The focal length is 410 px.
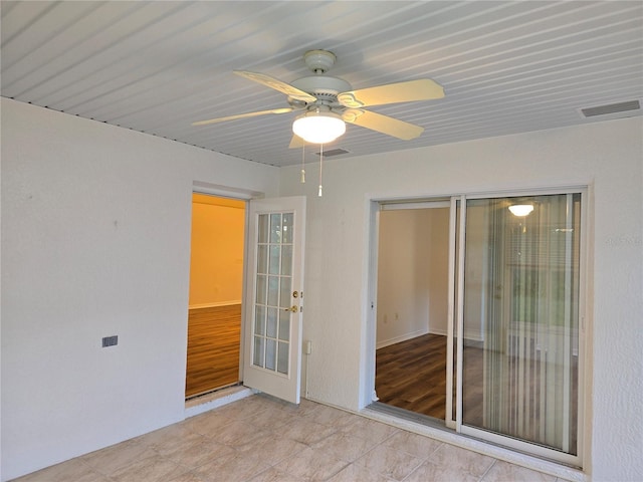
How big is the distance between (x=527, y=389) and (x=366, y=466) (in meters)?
1.44

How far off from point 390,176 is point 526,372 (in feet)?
6.75

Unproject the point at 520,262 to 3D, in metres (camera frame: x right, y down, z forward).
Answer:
(1.64, 0.18, 3.33)

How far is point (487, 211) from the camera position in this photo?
3.50m

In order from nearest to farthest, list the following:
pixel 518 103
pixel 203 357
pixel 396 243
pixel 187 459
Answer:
pixel 518 103
pixel 187 459
pixel 203 357
pixel 396 243

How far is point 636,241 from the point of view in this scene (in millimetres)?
2707

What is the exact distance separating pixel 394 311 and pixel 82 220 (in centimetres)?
505

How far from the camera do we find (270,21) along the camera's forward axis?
5.56 ft

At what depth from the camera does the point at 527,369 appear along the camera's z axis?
3.28 m

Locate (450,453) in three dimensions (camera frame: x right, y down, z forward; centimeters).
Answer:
(103, 170, 324)

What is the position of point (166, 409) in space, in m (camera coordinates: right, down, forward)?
(-1.40, 1.51, 3.65)

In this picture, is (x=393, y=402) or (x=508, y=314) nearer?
(x=508, y=314)

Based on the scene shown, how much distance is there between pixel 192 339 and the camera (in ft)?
22.1

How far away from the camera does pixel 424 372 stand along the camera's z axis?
5324 mm

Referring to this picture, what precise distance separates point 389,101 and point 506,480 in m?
2.73

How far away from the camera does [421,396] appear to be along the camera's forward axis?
14.6 feet

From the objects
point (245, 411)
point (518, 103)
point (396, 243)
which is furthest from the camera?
point (396, 243)

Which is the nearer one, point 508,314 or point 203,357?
point 508,314

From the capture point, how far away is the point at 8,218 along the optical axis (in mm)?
2736

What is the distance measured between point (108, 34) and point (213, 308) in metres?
8.43

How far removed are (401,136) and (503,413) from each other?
8.33ft

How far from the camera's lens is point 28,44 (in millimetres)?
1985

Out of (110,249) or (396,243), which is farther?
(396,243)
